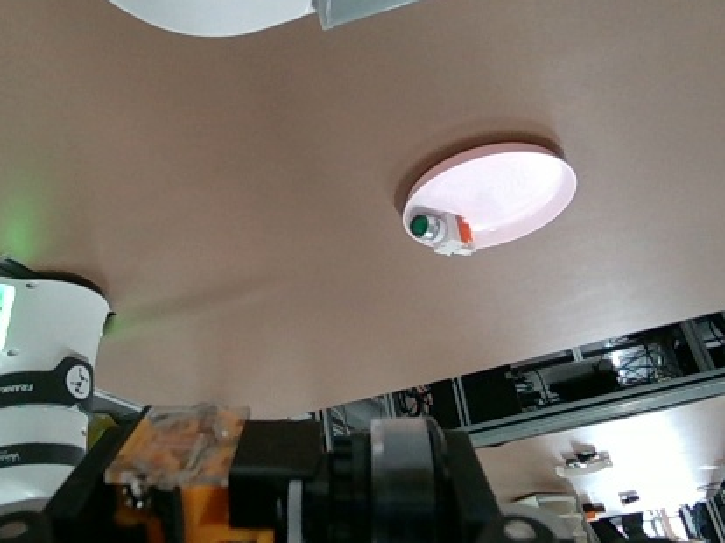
**Question:** what is distance between pixel (321, 358) and pixel (342, 69)
(Unit: millimetres) Don't use digits.
**Answer:** six hundred sixty millimetres

**Question:** Estimate the distance from the camera to pixel (321, 358). (Unit: millimetres) Don't use digits.
**Answer:** one thousand one hundred twenty-one millimetres

**Question:** What is the true 3D distance from pixel (149, 515) to pixel (300, 515) in millimetres? Don't use digits.
**Answer:** twenty-eight millimetres

**Question:** For pixel (494, 319) and pixel (300, 515), whose distance to the camera is larger?
**Answer:** pixel (494, 319)

**Question:** How long would a straight line from pixel (494, 319) to pixel (471, 317) be in millimetres? Don't use digits.
**Answer:** forty-four millimetres

**Question:** Between pixel (282, 333) and pixel (149, 515), which is nearer the lens?
**Answer:** pixel (149, 515)

